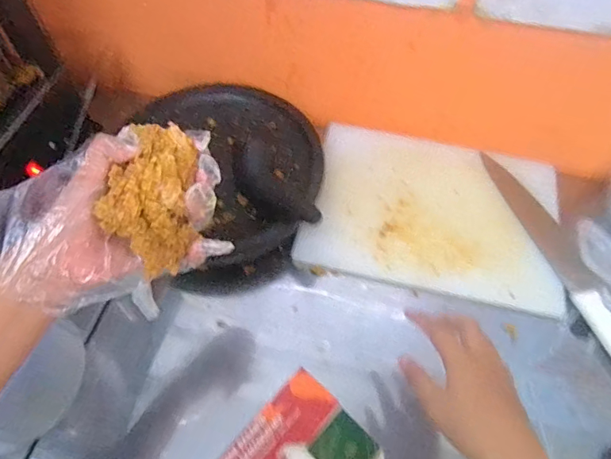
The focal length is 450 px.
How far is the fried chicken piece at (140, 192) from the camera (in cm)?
34.6
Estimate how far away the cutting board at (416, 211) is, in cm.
62.8
